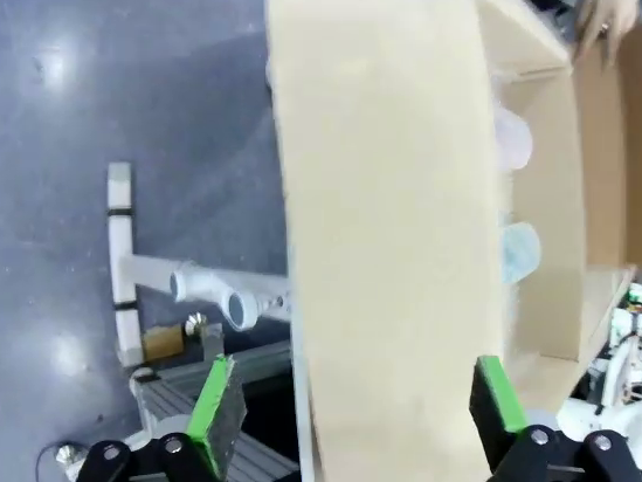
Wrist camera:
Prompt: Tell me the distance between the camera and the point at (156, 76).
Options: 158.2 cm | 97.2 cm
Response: 97.2 cm

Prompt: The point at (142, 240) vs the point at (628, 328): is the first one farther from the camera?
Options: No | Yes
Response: No

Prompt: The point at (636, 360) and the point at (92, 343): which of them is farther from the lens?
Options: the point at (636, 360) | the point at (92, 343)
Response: the point at (636, 360)

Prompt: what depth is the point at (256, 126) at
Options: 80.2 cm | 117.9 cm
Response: 117.9 cm

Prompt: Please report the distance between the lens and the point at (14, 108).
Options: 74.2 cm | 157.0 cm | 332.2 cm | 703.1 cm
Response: 74.2 cm

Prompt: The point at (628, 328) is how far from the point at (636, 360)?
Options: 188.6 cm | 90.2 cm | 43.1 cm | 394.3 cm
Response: 90.2 cm

